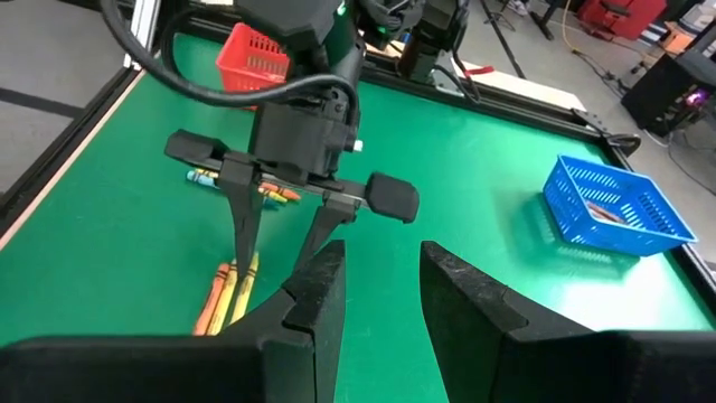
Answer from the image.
How much distance lies between the spot at pixel (684,193) and the spot at pixel (431,40), point to point? [metres] Answer in JSON.
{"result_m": 2.85}
I need to know if the spot at pixel (431,40) is closer than 0.8m to the camera. Answer in JSON.
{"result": true}
From the camera's viewpoint, is the spot at pixel (684,26) closer in than the spot at pixel (376,133)? Answer in JSON.
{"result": false}
Quick sanity check: the spot at pixel (684,193) more than 4m out from the camera? Answer in JSON.
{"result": false}
I need to know: is the spot at pixel (675,181) over 6m from the camera? Answer in JSON.
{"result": false}
